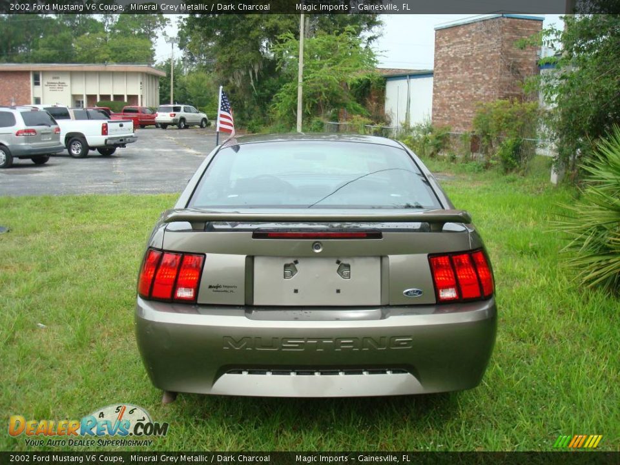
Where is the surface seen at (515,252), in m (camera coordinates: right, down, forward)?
(2.28, 0.22, 7.19)

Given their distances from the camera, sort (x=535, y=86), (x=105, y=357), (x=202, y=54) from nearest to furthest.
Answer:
1. (x=105, y=357)
2. (x=535, y=86)
3. (x=202, y=54)

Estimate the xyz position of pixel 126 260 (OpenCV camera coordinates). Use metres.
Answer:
(-1.91, 0.29, 6.75)

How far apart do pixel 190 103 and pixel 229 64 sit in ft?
110

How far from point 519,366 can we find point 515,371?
0.11 metres

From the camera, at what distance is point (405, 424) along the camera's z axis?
340cm

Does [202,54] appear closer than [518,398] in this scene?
No

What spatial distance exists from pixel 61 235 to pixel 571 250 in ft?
19.5

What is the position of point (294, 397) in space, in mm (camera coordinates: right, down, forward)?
(-72, 756, 2965)

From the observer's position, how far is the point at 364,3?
144ft

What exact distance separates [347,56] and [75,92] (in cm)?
3374

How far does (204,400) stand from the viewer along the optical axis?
3.65 meters

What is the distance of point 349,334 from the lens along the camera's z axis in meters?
2.89

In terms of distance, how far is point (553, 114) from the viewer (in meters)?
11.9

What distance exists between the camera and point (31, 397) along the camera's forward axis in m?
3.61

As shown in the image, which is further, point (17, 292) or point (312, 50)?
point (312, 50)

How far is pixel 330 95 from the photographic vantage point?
1326 inches

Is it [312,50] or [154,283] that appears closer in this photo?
[154,283]

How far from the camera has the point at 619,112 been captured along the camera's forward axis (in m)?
10.3

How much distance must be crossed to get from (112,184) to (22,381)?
11.7 meters

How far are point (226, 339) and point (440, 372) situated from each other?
3.30ft

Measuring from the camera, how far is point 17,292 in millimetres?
5547

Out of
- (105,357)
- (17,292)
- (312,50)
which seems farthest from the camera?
(312,50)
